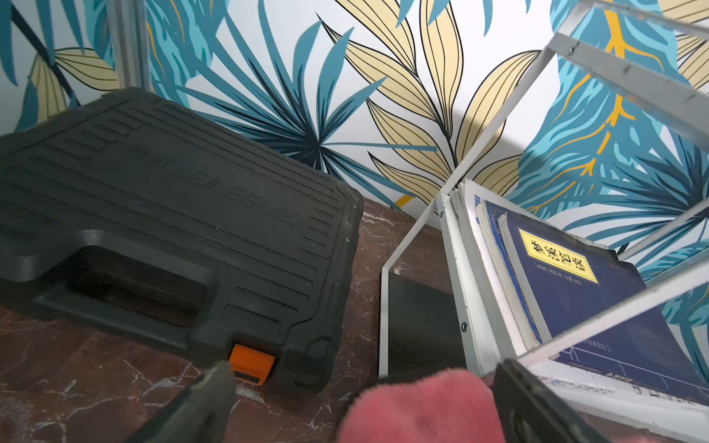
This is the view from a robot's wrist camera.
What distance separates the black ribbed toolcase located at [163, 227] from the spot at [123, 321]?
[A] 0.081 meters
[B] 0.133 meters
[A] 0.081 meters
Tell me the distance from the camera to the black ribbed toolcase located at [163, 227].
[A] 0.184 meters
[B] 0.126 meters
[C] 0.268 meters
[C] 0.268 meters
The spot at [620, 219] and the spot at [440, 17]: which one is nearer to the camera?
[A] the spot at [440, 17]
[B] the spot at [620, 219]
[A] the spot at [440, 17]
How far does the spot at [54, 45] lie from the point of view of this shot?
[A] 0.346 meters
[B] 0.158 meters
[A] 0.346 meters
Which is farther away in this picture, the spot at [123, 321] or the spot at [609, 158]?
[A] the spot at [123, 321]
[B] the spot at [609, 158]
[B] the spot at [609, 158]
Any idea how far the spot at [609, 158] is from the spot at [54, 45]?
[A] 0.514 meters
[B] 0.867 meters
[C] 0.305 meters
[B] 0.867 meters
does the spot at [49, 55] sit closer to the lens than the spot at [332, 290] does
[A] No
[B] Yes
[A] No
